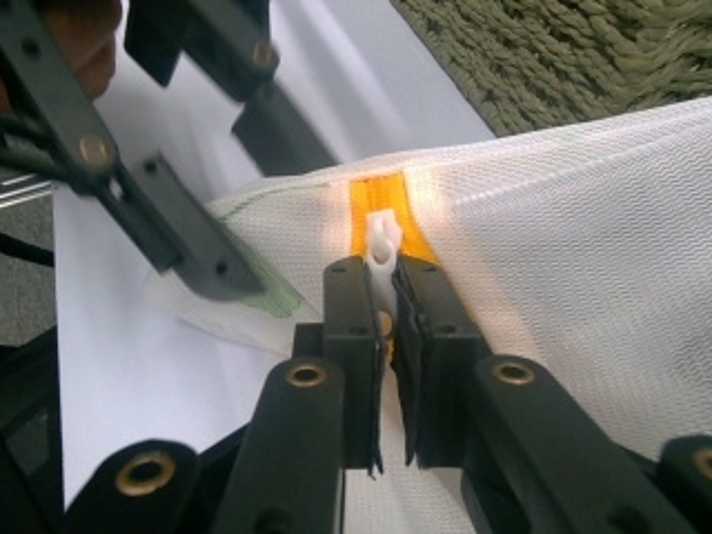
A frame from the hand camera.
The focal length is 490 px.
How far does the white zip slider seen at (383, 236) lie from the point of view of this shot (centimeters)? ~9.7 centimetres
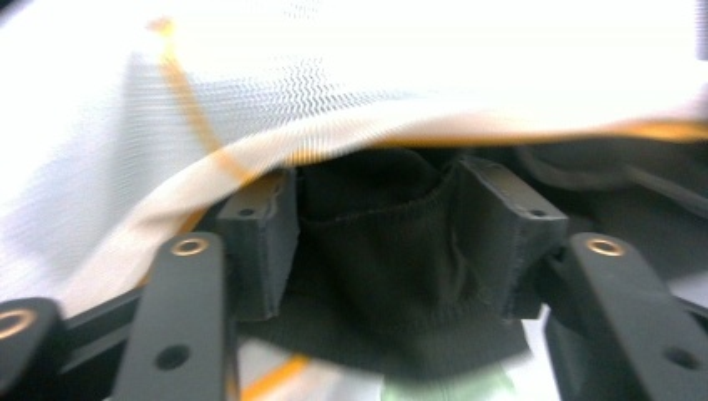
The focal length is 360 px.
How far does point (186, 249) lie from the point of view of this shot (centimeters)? ~7.6 centimetres
